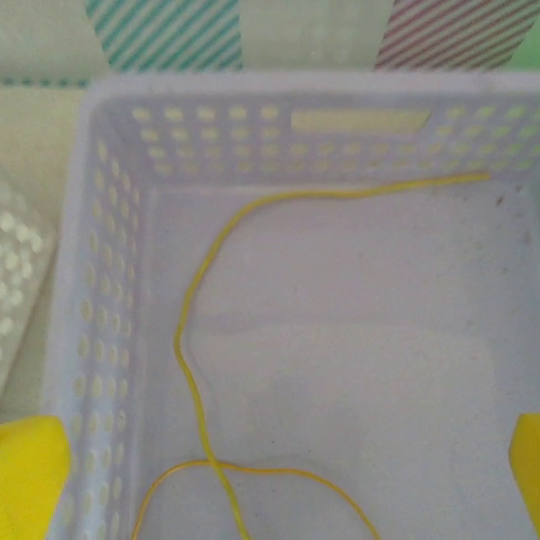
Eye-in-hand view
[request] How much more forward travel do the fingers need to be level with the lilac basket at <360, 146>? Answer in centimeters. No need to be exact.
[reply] about 18 cm
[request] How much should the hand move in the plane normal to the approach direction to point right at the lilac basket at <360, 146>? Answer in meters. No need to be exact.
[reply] 0.04 m right, 0.03 m up
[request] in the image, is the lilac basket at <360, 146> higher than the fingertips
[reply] yes
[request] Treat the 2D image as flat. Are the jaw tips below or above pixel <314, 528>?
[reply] above
